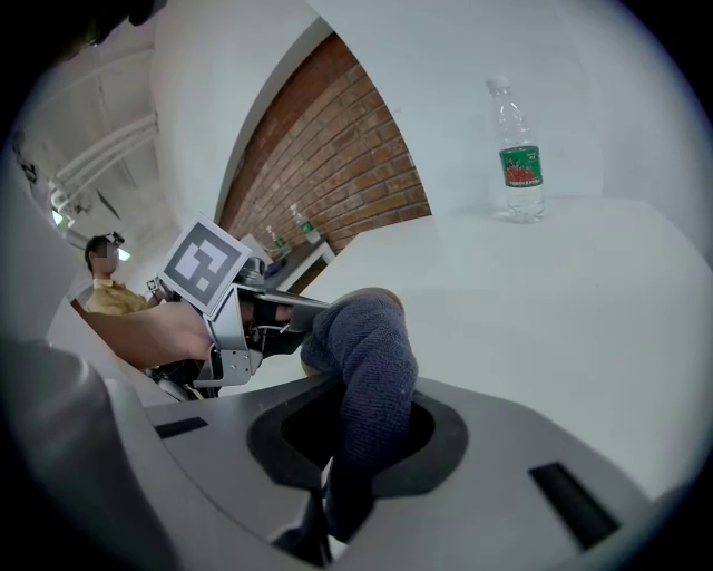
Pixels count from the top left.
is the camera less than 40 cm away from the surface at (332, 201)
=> No
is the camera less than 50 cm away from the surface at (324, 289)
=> Yes
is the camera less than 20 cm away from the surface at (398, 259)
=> No
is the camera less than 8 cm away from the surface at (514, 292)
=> No
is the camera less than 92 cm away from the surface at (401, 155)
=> Yes
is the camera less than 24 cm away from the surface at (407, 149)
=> No
